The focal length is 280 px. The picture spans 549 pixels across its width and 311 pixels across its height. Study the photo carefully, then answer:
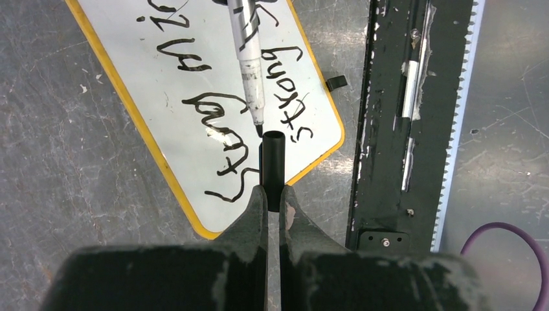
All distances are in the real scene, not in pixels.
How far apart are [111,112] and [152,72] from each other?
192mm

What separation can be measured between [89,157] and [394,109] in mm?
403

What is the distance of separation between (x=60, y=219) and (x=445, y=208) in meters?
0.531

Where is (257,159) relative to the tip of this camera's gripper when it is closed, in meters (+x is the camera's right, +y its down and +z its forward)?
(-0.017, -0.016, 0.105)

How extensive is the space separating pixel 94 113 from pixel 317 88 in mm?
283

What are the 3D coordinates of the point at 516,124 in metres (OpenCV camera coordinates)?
(0.308, -0.041, 0.359)

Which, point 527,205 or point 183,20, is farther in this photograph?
point 527,205

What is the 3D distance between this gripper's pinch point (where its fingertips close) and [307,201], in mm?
240

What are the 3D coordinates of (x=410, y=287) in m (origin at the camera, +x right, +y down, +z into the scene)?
(0.015, 0.014, 0.031)

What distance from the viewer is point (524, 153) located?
0.367m

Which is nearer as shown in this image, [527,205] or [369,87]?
[369,87]

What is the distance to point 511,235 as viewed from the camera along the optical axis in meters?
0.391

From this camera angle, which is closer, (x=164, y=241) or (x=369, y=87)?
(x=369, y=87)

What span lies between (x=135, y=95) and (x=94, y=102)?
20.7 centimetres

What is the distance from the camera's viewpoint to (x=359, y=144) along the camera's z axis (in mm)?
366

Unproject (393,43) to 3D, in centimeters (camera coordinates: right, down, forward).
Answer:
(14.0, -13.8, 34.1)

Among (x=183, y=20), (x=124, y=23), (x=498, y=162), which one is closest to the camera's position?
(x=124, y=23)

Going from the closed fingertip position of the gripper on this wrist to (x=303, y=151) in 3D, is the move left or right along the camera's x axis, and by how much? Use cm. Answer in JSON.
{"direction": "right", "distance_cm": 2.8}

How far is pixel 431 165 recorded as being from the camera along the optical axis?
0.369 m

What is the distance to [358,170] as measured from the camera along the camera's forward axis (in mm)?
373

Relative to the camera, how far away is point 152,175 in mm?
372

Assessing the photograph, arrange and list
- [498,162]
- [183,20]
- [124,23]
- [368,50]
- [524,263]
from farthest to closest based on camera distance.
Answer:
[524,263], [498,162], [368,50], [183,20], [124,23]

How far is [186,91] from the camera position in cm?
22.0

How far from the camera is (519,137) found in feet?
1.189

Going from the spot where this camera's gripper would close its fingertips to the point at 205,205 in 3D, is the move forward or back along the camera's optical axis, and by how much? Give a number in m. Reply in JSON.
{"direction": "forward", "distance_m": 0.069}

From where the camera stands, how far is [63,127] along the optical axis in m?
0.358

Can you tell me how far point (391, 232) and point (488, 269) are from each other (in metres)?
0.162
